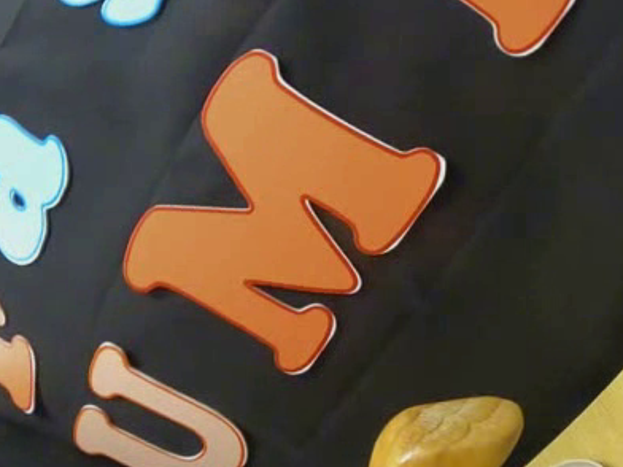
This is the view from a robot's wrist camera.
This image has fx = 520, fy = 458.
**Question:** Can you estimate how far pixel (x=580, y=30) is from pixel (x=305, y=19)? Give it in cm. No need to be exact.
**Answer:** 33 centimeters

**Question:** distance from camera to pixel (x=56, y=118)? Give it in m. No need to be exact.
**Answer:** 0.65 meters

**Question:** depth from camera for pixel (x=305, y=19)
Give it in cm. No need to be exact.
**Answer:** 56 centimeters

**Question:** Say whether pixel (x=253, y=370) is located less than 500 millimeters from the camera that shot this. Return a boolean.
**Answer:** false

